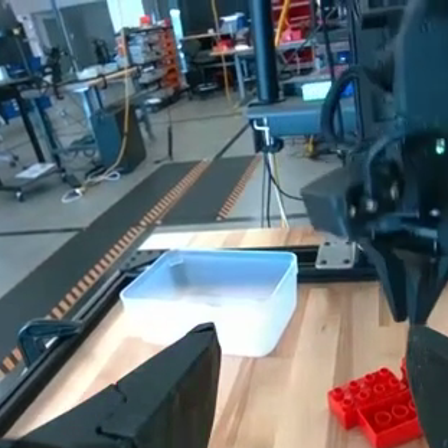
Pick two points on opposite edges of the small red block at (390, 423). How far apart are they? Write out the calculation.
Actual size ≈ 3.7 cm
Edge pixels: (381, 401), (399, 444)
Size in pixels = √((399 - 381)² + (444 - 401)²) = 47 px
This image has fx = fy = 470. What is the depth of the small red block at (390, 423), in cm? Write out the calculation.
Distance = focal length · actual size / size in pixels = 470 · 3.7 / 47 = 37.0 cm
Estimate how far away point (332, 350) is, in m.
0.493
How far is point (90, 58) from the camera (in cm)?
445.3
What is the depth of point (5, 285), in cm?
263.0
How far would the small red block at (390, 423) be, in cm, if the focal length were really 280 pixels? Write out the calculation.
Distance = focal length · actual size / size in pixels = 280 · 3.7 / 47 = 22.0 cm
